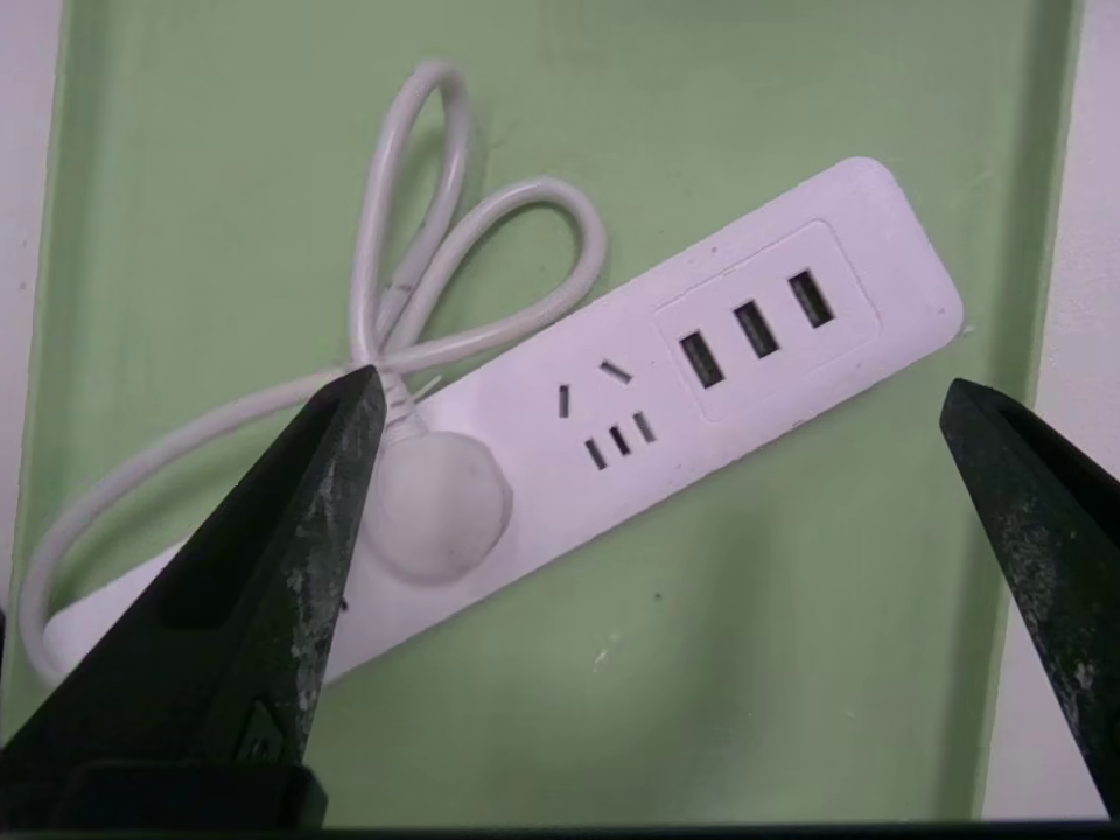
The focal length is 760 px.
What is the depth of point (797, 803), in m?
0.203
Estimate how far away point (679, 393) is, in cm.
17.4
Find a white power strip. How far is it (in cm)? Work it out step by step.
Pixel: (805, 301)
Edges: (553, 325), (652, 504)
Size in the image = sqrt((652 - 553)^2 + (504 - 325)^2) = 205 px
True size: about 4.8 cm
Distance = focal length * true size / size in the image = 760 * 4.8 / 205 = 17.8 cm
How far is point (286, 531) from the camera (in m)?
0.086
